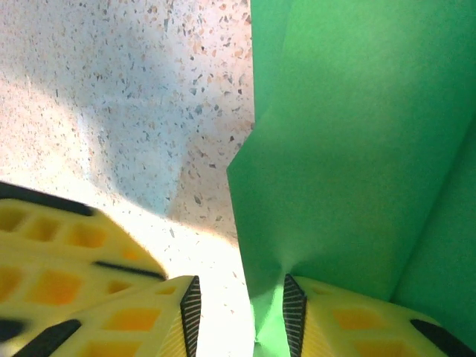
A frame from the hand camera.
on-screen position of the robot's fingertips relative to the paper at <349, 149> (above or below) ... below
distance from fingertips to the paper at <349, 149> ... 5 cm
